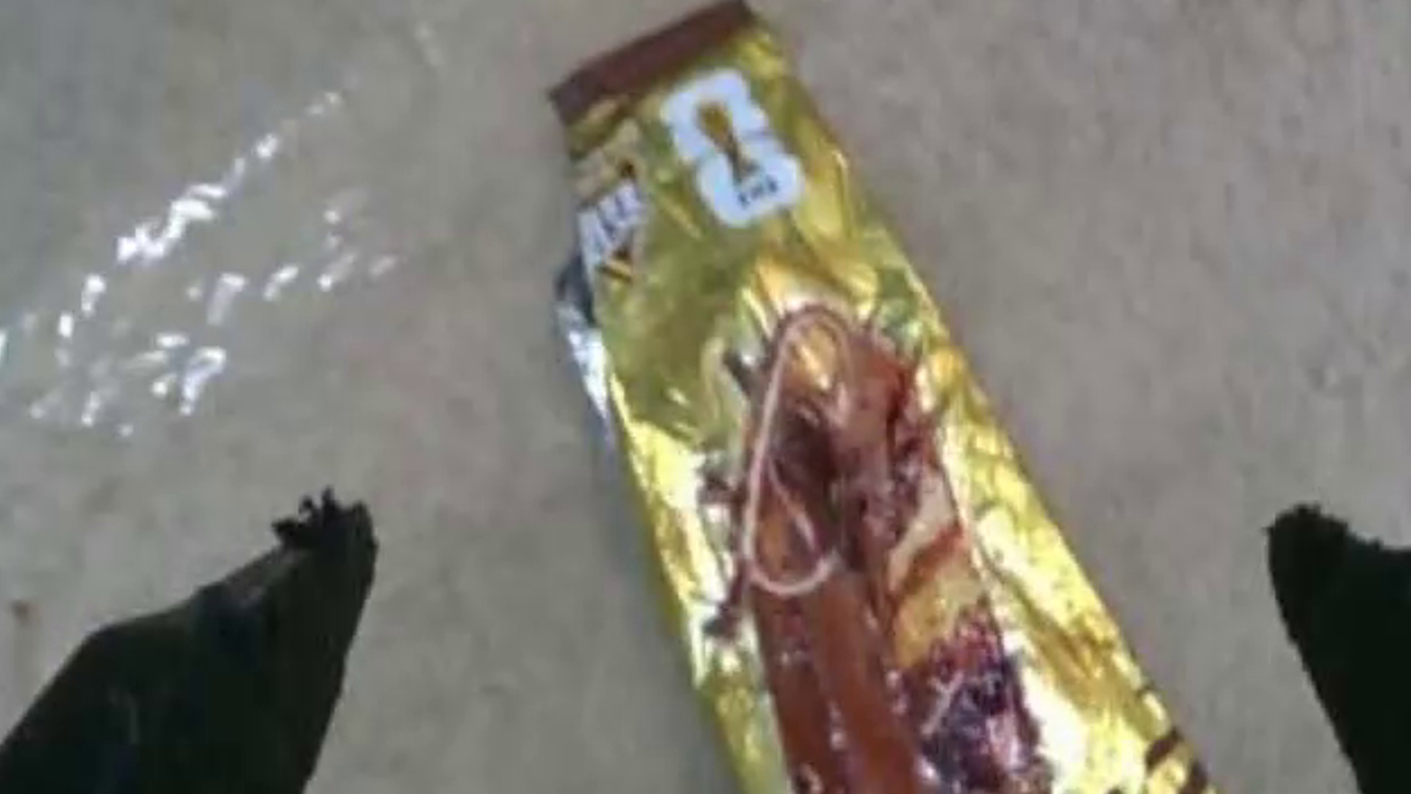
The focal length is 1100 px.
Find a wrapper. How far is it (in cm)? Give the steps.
Position in the image: (914, 684)
Edge pixels: (733, 768), (1077, 560)
Apparent size = sqrt((1077 - 733)^2 + (768 - 560)^2) = 402 px
True size ≈ 7.1 cm
Distance = focal length * true size / apparent size = 1100 * 7.1 / 402 = 19.4 cm
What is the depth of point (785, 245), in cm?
23.4
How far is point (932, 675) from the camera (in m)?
0.201
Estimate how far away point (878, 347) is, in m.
0.225
